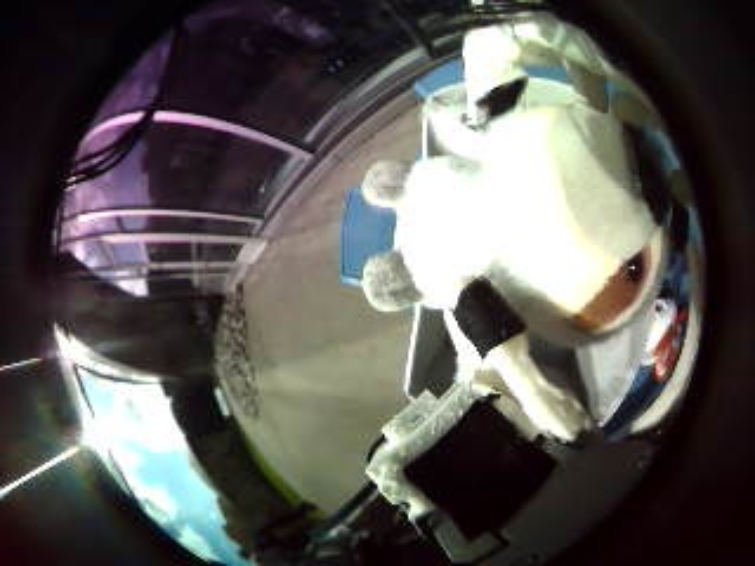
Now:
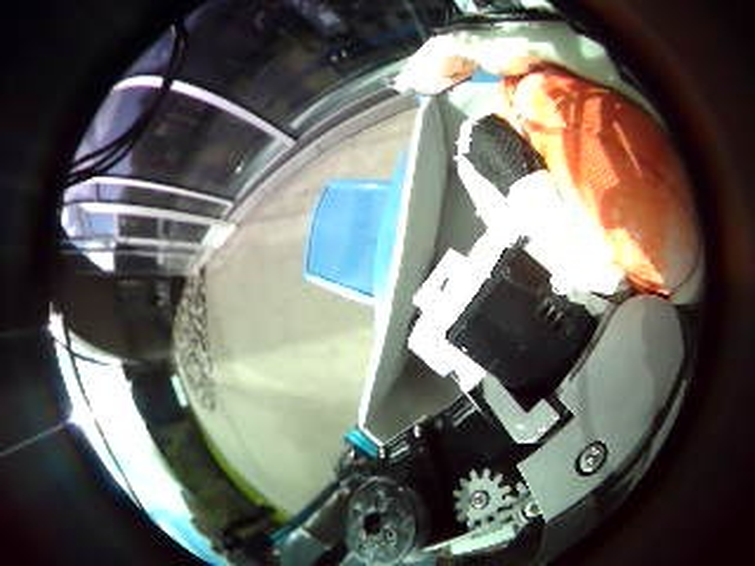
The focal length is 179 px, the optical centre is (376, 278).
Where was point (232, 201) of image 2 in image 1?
[261, 219]
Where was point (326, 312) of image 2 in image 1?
[363, 313]
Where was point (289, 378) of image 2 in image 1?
[329, 380]
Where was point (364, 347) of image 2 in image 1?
[401, 345]
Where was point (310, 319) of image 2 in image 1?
[347, 321]
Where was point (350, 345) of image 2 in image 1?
[388, 343]
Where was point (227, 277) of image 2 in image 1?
[264, 290]
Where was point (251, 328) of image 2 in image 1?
[291, 336]
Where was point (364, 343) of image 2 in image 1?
[401, 340]
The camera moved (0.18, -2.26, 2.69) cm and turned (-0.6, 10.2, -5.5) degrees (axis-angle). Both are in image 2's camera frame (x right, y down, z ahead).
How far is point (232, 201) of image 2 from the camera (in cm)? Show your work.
Match in image 1: (261, 219)
Lens distortion: too large to triangulate
Depth ≈ 156.3 cm
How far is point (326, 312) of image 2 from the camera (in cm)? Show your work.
Match in image 1: (363, 313)
Lens distortion: small
Corrected for the turn = (363, 313) rotated by (0.6, -10.2, 5.5) degrees = (327, 309)
Shift in y = 309 - 312 = -3 px, too small to triangulate
Depth ≈ 133.5 cm
